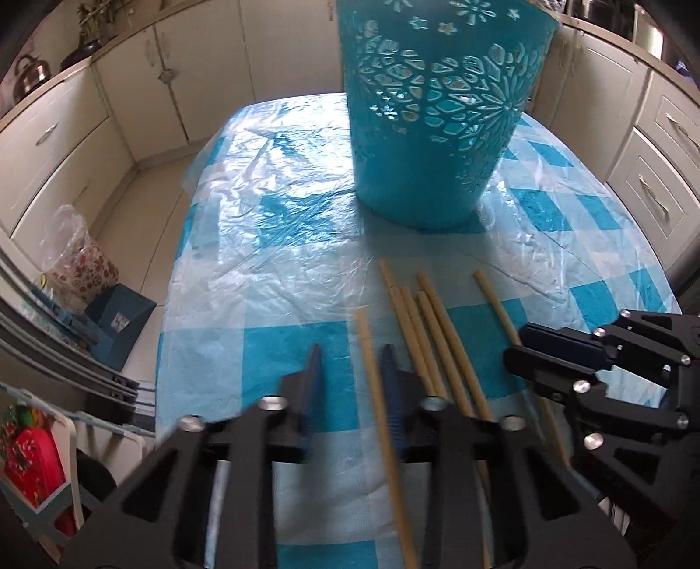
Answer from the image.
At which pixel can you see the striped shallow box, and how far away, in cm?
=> I don't see the striped shallow box anywhere in the frame.
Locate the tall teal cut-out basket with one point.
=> x=437, y=109
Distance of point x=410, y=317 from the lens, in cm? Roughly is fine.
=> Looks like 14 centimetres.
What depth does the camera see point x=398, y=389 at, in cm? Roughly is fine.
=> I'd say 9 centimetres.
